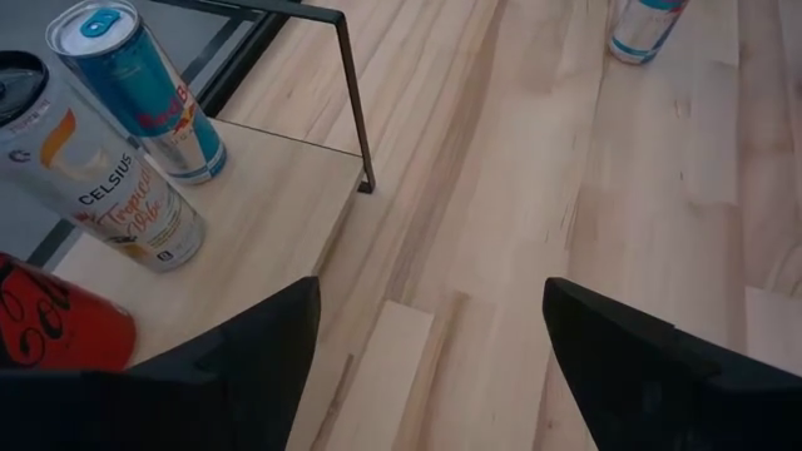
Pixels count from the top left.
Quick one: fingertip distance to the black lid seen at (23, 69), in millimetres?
230
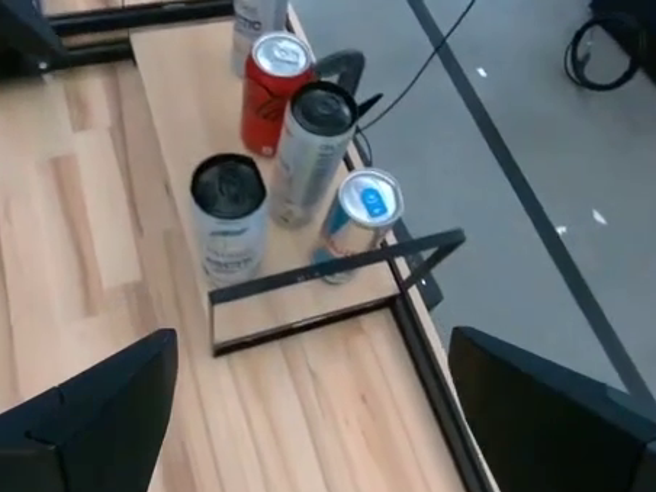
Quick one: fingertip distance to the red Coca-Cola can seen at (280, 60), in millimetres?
375
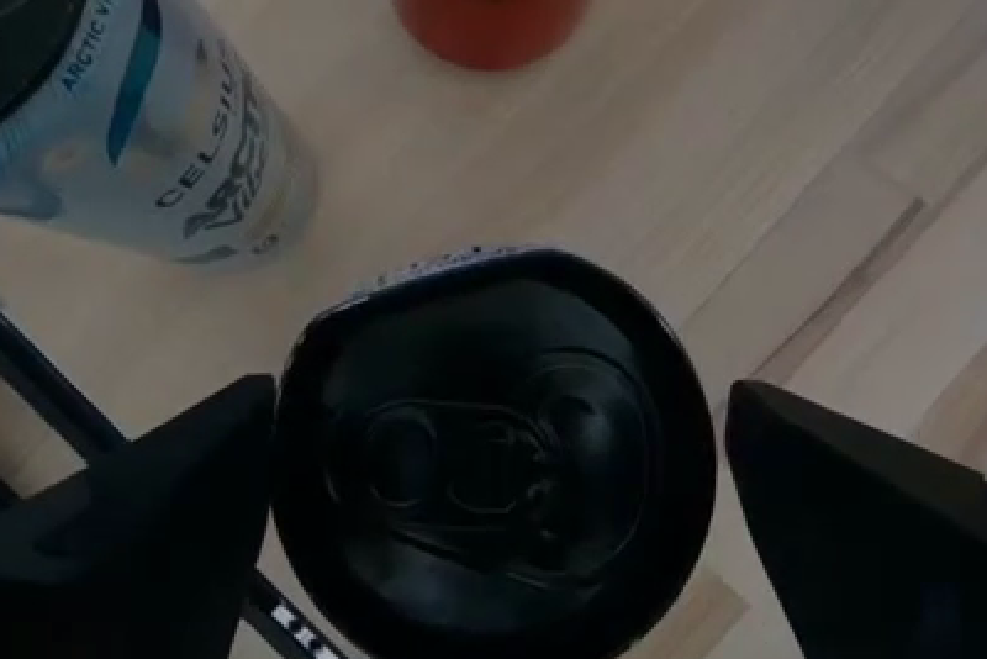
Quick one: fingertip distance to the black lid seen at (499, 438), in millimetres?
16
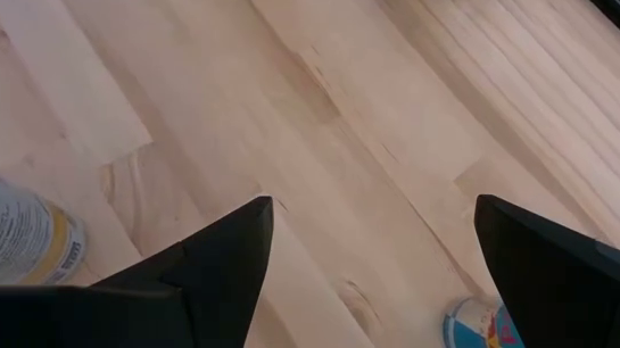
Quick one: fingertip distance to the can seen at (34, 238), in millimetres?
186
